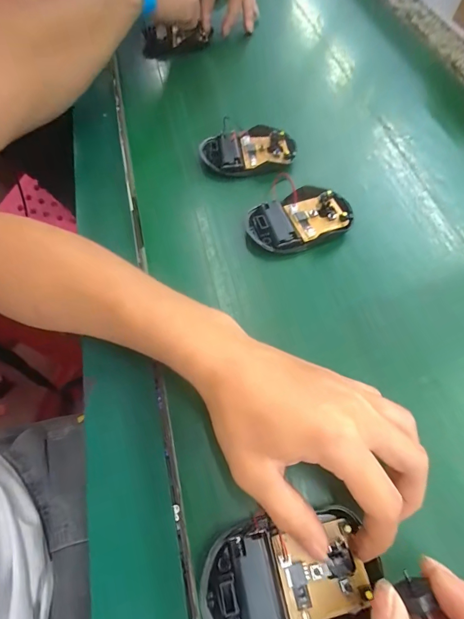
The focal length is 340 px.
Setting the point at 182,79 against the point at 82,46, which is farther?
the point at 182,79

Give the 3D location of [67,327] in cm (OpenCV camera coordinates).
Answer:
(-11.6, 1.3, 24.0)

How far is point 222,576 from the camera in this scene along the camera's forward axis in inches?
7.35

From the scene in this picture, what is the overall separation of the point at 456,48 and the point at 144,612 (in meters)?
0.681

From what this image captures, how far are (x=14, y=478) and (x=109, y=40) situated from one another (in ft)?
1.465

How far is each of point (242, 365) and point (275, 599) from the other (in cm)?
12.3

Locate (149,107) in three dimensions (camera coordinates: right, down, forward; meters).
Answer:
(-0.118, -0.289, 0.486)

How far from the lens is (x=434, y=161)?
35.6 cm

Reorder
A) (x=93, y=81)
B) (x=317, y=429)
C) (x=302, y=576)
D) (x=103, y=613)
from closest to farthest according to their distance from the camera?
(x=317, y=429) → (x=302, y=576) → (x=103, y=613) → (x=93, y=81)

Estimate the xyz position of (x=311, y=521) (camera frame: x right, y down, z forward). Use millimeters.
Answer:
(41, 109, 176)

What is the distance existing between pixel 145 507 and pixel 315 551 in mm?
132

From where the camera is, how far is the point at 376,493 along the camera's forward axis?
0.162 m

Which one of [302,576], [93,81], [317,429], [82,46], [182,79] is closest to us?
[317,429]

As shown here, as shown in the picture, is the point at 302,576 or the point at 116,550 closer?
the point at 302,576

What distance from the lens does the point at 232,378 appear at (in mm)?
181

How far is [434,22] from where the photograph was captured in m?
0.481

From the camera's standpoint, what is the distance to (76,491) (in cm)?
34.6

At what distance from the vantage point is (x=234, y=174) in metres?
0.342

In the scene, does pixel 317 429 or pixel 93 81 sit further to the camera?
pixel 93 81

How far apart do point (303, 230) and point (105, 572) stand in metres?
0.298

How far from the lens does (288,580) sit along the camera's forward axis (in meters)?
0.183

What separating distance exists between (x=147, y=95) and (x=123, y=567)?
0.533 m

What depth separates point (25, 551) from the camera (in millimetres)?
303
